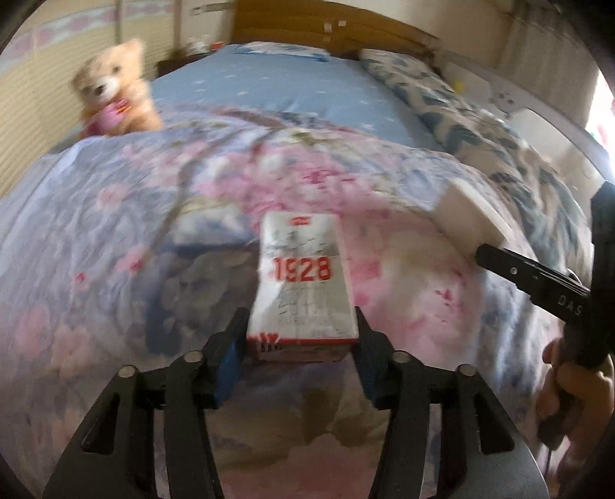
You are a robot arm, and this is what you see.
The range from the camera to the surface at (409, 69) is 117.5 cm.
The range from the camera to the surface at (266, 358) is 10.2 cm.
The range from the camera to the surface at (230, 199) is 18.8 cm.
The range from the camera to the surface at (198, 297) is 13.5 cm.
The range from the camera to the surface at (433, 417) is 10.1 cm.
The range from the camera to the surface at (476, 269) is 17.7 cm.
